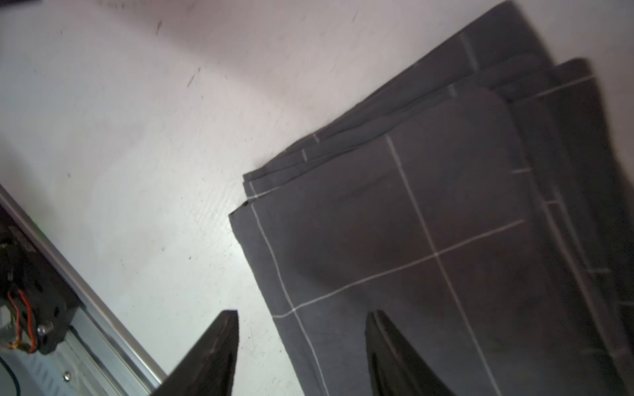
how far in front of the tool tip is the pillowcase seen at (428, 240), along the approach 46 millimetres forward.
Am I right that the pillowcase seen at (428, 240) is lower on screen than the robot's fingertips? No.
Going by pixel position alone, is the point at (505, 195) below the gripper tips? No.
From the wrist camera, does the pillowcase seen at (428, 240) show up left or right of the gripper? Right!
